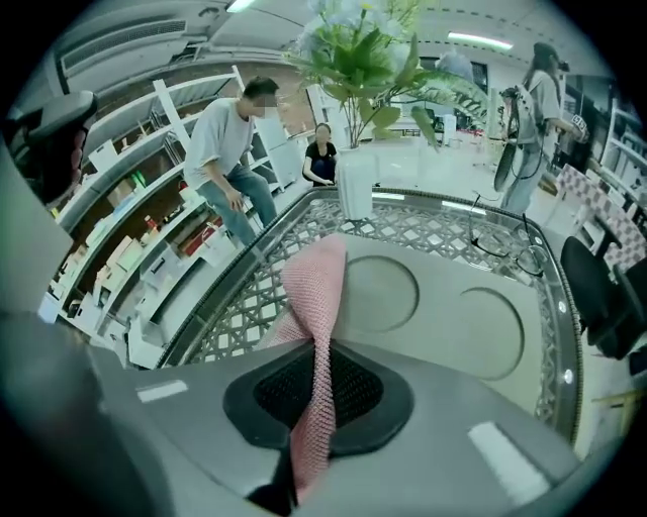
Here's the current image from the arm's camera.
distance from camera to point [262, 142] = 175 cm
point [285, 142] vs point [240, 226] depth delta = 101 cm
point [280, 169] z-depth = 214 cm
point [343, 120] to point [240, 226] straight line = 489 cm
measured depth of point [202, 266] = 156 cm
measured depth of point [343, 120] = 361 cm
est. distance point [262, 142] to point [280, 169] = 49 cm
point [369, 144] z-depth = 108 cm
